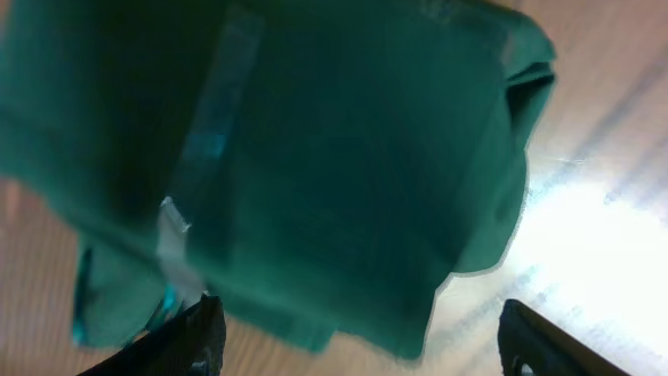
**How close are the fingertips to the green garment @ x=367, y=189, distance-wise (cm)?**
The green garment @ x=367, y=189 sits 4.2 cm from the gripper's fingertips.

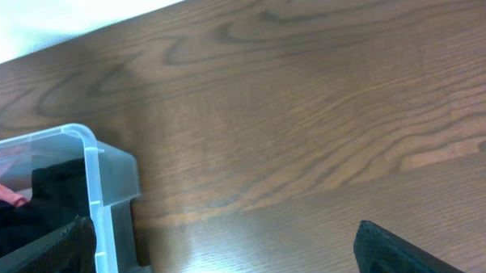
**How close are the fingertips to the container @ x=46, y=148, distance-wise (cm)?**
The container @ x=46, y=148 sits 30.4 cm from the gripper's fingertips.

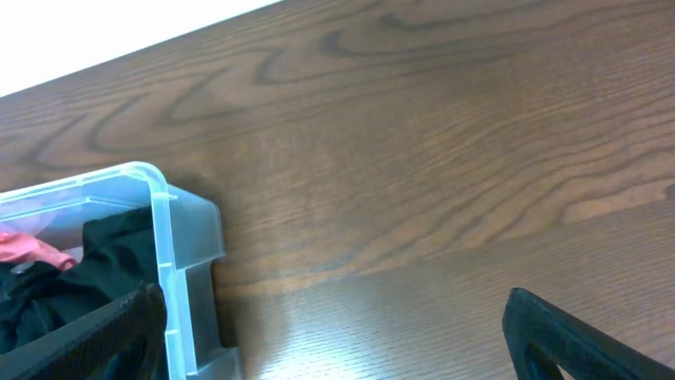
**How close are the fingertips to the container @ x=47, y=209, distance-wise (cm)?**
The container @ x=47, y=209 sits 34.0 cm from the gripper's fingertips.

